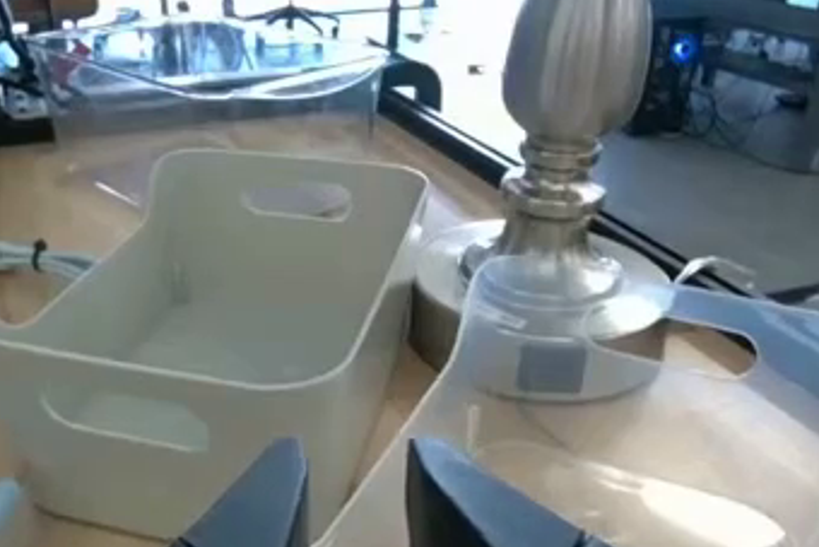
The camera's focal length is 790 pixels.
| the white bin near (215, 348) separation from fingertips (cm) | 28.7 |
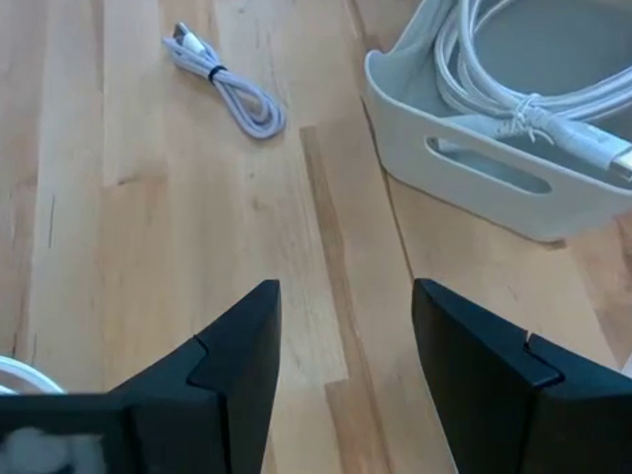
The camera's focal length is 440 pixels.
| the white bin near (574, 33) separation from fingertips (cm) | 28.0 |
